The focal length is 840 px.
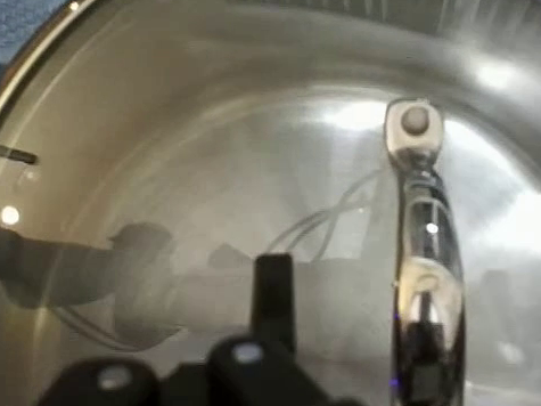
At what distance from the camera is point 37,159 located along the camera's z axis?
0.210 m

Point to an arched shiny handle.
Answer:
(427, 233)

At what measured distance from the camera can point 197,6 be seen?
0.700ft

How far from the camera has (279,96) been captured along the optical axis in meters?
0.233

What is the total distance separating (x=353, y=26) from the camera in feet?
0.734

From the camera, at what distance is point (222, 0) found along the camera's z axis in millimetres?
214
